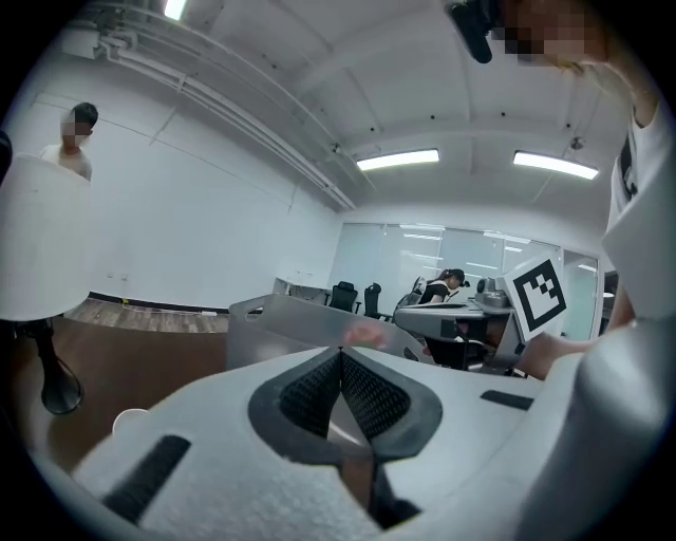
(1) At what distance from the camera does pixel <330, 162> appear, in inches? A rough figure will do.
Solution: 119 in from the camera.
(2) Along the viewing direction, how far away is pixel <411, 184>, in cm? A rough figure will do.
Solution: About 289 cm from the camera.
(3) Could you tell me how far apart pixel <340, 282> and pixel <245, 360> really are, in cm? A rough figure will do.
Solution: Around 299 cm.
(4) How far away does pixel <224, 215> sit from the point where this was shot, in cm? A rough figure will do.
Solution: 198 cm from the camera.
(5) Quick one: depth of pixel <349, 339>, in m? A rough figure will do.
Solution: Maybe 0.42 m.
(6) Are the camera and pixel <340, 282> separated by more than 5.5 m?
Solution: No.
